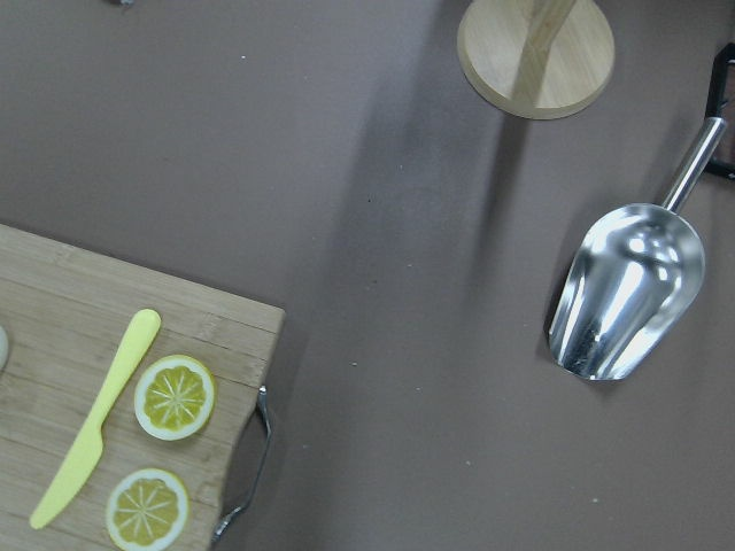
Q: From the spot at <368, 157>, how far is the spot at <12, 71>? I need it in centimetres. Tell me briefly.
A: Close to 33.9 centimeters.
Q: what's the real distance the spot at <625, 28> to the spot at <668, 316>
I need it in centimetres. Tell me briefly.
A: approx 29.2 centimeters
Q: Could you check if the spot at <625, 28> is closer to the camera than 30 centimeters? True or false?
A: False.
